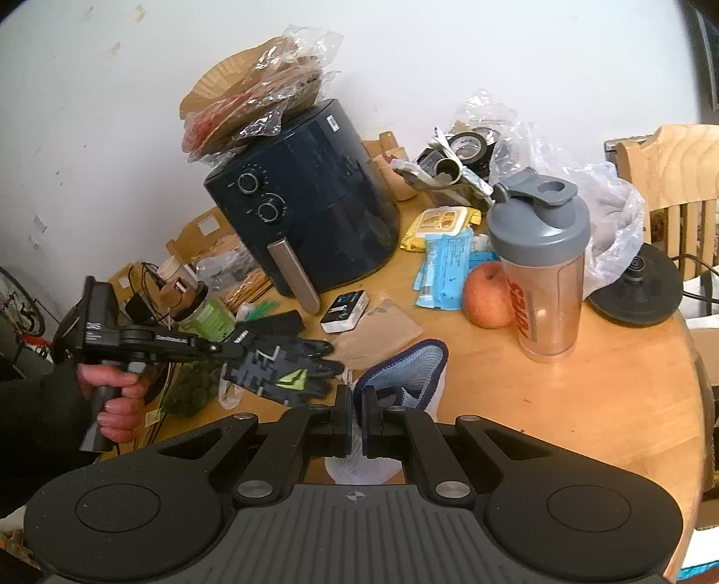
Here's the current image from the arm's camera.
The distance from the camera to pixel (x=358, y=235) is 50.5 cm.
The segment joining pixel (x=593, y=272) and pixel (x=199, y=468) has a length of 33.5 cm.
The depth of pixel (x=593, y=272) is 26.1 cm.
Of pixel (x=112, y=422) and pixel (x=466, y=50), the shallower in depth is pixel (x=112, y=422).
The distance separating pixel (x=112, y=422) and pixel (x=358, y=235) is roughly 41.4 cm.
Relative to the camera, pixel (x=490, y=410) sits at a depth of 31.0 cm.
